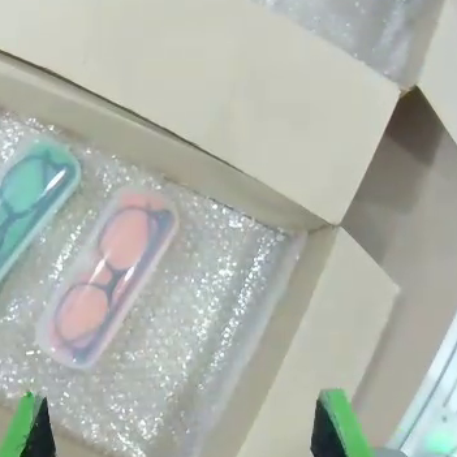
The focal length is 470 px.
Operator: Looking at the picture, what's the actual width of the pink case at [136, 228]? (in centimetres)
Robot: ~6.3 centimetres
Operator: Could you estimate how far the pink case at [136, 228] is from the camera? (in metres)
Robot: ~0.417 metres
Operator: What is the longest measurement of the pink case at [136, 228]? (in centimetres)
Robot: ~17.5 centimetres
